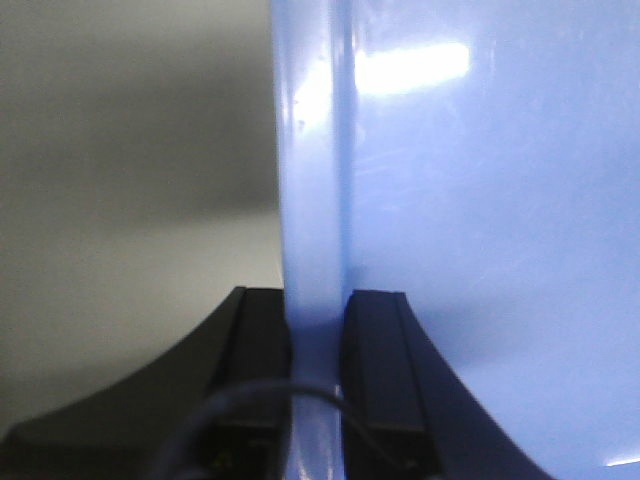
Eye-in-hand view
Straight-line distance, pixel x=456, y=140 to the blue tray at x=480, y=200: 1.8 centimeters.
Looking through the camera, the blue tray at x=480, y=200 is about 13.3 centimeters away.
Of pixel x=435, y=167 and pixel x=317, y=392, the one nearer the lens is pixel x=317, y=392.
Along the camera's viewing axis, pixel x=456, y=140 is 12.8 centimeters out.
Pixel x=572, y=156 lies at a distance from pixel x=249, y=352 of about 10.0 centimeters.
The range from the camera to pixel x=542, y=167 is 13.0 centimeters.
